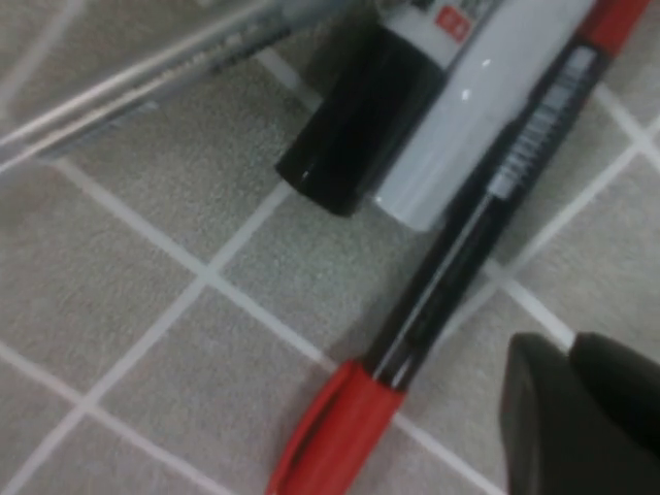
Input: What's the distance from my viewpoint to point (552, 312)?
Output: 13.7 centimeters
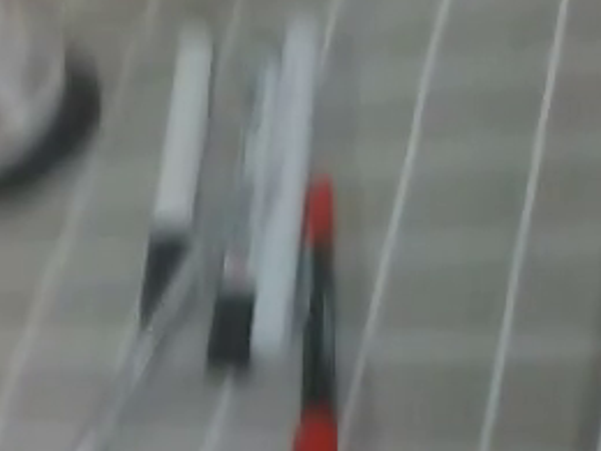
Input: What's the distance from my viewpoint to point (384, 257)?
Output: 46.2 centimeters
